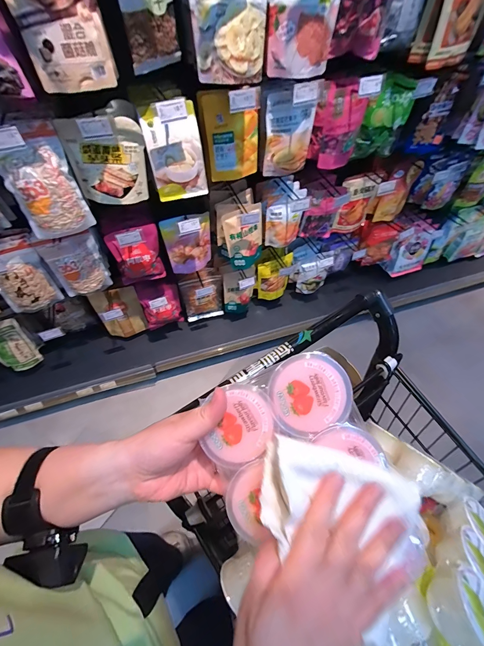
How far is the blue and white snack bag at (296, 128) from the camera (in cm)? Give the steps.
Opposite edges: (295, 83), (288, 174)
True span ~ 28.6 cm
Span in pixels = sqrt((295 - 288)**2 + (174 - 83)**2) = 91 px
Focal length ~ 290 px
Distance from the camera = focal length * true span / span in pixels = 290 * 28.6 / 91 = 91.1 cm
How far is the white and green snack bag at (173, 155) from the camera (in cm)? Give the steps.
Opposite edges: (163, 101), (185, 199)
True span ~ 28.2 cm
Span in pixels = sqrt((185 - 163)**2 + (199 - 101)**2) = 100 px
Distance from the camera = focal length * true span / span in pixels = 290 * 28.2 / 100 = 81.8 cm
